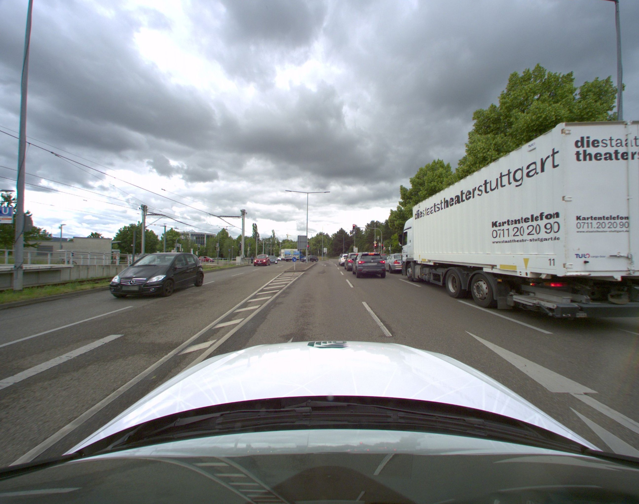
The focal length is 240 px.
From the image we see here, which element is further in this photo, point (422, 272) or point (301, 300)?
point (422, 272)

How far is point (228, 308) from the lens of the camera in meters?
6.69

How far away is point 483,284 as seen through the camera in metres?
6.40

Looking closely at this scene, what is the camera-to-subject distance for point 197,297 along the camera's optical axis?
8.31 metres

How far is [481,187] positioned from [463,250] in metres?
1.89

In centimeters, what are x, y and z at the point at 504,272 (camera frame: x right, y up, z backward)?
(419, -50, -554)

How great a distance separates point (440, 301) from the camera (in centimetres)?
720

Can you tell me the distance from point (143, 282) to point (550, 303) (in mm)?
11343

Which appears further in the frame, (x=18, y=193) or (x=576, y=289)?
(x=18, y=193)

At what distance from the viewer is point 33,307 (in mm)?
6941

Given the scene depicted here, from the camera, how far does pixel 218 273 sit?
20.0 metres

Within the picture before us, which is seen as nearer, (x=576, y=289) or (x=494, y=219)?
(x=576, y=289)

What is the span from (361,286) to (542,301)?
647 centimetres

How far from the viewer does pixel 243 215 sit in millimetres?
34810

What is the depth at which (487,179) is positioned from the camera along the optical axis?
19.8ft

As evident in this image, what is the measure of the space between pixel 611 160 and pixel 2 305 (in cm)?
1460

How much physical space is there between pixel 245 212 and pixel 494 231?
33900 mm

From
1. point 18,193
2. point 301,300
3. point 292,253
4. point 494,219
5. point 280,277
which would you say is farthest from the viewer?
point 292,253

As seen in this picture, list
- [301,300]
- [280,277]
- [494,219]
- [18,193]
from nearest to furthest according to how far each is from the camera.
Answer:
[494,219] < [301,300] < [18,193] < [280,277]

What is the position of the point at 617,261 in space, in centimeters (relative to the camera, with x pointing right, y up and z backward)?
(505, -19, -411)

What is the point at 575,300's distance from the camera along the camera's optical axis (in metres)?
4.64

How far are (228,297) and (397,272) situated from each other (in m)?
13.1

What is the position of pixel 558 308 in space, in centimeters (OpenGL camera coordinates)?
(423, -104, -432)
